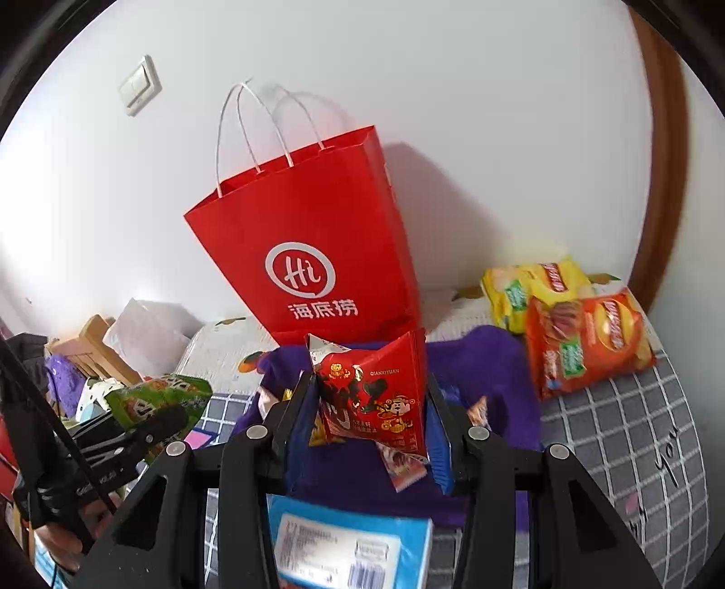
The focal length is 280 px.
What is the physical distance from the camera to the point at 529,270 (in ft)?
1.111

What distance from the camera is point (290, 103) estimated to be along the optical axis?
27.5 centimetres

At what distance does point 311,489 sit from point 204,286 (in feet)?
1.471

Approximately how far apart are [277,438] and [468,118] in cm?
37.3

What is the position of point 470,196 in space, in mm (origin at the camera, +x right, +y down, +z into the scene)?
(142, -156, 347)

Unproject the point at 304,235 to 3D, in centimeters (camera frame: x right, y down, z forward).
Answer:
(-6.5, -7.5, 27.3)

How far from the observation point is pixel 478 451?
6.7 centimetres

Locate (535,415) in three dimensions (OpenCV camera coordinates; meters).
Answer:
(0.163, 0.104, 0.223)

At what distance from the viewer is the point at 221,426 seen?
0.361 metres

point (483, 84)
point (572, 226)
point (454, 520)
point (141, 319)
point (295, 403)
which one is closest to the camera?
point (295, 403)

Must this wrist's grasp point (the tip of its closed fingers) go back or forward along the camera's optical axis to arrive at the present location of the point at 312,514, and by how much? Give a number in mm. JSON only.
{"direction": "forward", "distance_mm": 69}

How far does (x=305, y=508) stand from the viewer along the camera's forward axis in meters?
0.204

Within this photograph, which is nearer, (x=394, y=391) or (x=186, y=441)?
(x=394, y=391)

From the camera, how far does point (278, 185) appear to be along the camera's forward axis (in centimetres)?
23.6

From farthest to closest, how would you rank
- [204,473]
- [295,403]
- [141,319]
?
[141,319] → [295,403] → [204,473]

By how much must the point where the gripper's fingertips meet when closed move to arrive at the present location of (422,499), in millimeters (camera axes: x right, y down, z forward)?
(54, 158, 102)

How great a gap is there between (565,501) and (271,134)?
1.391ft

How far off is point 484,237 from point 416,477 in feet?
1.111

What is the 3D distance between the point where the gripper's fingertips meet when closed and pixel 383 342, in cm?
23.5

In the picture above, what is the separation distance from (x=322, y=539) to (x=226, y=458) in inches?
7.78

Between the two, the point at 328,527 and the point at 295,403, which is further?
the point at 328,527

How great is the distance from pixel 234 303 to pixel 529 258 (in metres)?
0.563

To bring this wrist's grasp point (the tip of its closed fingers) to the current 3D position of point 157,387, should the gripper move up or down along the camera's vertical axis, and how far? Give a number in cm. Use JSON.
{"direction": "down", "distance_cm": 2.1}

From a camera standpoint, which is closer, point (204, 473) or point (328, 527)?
point (204, 473)

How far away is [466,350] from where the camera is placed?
0.320 m

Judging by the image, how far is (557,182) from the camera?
1.004ft

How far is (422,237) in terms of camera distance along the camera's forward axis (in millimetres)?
400
